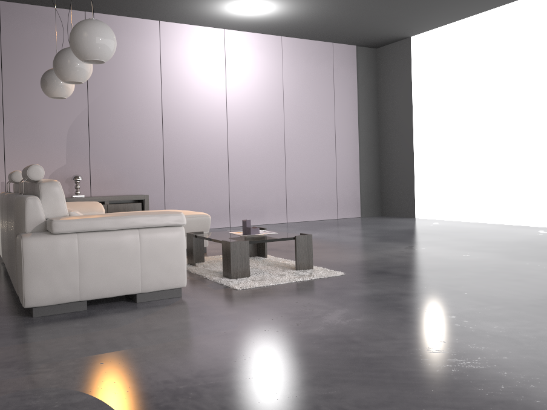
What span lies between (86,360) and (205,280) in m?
1.70

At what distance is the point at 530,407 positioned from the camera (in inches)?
65.4

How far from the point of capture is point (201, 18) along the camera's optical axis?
7.45m

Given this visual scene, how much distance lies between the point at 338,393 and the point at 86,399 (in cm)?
85

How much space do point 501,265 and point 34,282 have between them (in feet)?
10.8

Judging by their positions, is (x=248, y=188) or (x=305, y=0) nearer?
(x=305, y=0)

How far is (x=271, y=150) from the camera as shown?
27.7ft

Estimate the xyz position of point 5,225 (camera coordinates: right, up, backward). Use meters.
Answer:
(-2.05, -0.15, -4.15)

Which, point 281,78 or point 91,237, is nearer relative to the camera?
point 91,237

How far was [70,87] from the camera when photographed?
16.9ft

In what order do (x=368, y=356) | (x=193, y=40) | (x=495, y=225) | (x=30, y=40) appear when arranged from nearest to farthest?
(x=368, y=356) < (x=30, y=40) < (x=495, y=225) < (x=193, y=40)

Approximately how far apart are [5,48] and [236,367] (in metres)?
6.06

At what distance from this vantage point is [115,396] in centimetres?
186

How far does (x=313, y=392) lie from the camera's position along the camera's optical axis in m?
1.84

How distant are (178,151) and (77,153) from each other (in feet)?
4.54

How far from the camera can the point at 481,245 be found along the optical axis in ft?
17.4

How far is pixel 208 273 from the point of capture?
4114 millimetres

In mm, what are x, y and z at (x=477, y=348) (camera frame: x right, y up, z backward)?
(846, -594, -2233)

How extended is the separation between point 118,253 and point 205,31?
18.0 ft

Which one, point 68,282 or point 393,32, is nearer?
point 68,282

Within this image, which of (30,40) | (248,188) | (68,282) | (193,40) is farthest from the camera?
(248,188)

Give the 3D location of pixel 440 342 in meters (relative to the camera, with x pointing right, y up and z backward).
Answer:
(0.72, -0.59, -2.32)

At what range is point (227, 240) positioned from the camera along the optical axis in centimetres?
392
